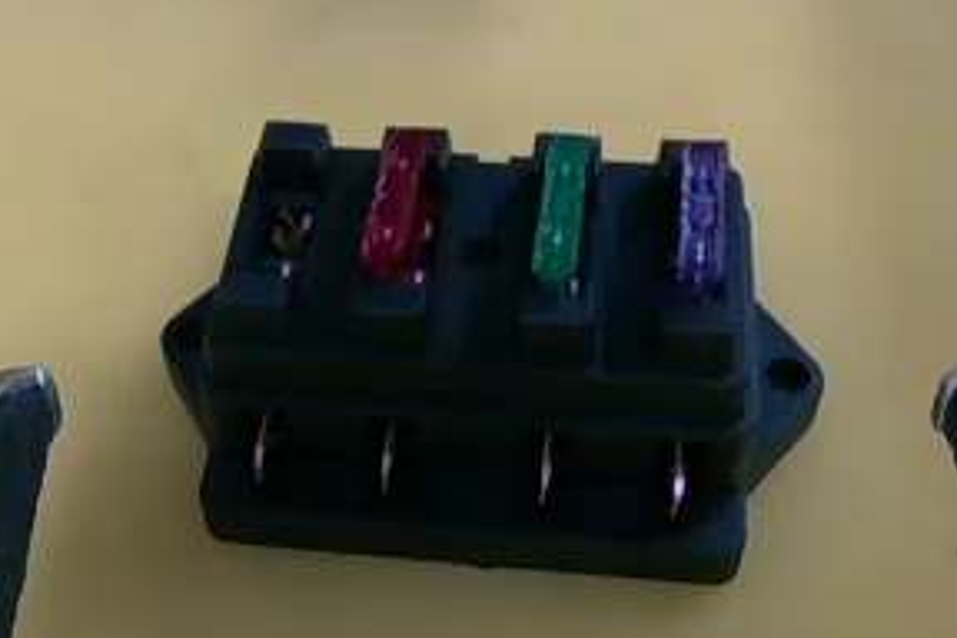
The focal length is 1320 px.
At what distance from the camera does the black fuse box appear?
Approximately 0.136 m
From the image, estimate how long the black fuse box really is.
Approximately 0.080 m
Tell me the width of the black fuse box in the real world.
Approximately 0.046 m
